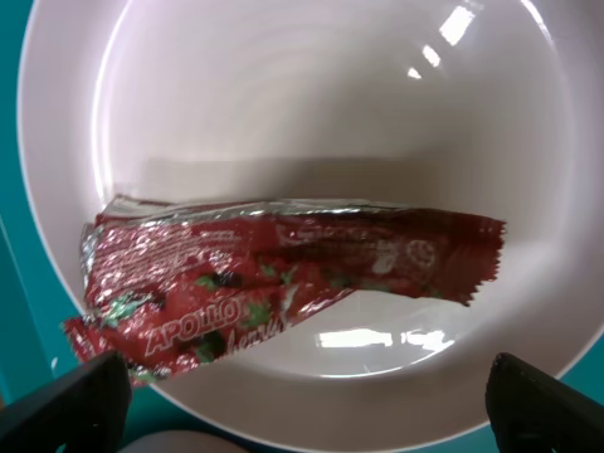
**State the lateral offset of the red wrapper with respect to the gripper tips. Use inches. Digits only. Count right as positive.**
-1.2

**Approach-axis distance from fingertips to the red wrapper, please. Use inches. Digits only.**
1.5

